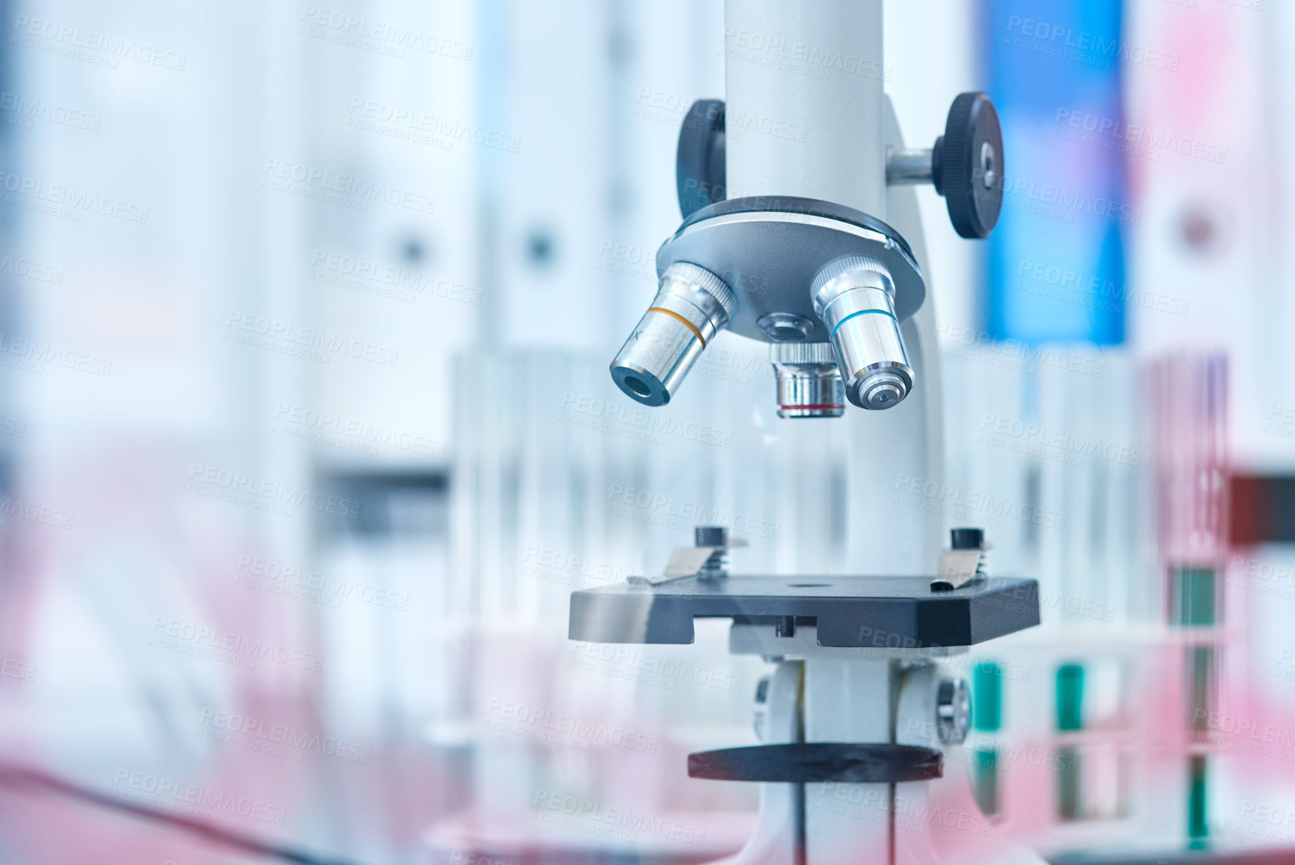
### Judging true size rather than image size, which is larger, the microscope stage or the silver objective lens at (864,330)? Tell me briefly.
the microscope stage

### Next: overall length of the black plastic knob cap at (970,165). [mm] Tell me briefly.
I make the black plastic knob cap at (970,165) about 30 mm.

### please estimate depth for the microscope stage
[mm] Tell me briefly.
Around 320 mm.

